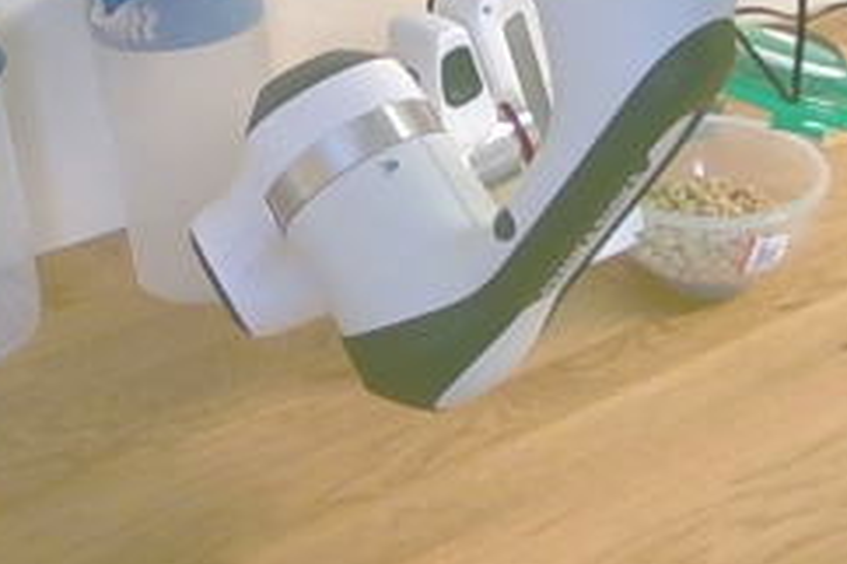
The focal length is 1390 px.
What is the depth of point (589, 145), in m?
0.549
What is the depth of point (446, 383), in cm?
63.4
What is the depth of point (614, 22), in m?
0.518
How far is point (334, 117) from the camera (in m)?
0.659
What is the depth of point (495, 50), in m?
0.774
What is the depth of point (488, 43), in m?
0.767
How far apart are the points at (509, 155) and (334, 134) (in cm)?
14.8
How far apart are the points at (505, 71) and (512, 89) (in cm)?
1.2
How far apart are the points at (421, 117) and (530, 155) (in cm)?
13.7
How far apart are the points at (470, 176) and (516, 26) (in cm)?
14.3
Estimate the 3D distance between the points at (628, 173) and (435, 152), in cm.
13.4
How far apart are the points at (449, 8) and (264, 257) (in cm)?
18.1
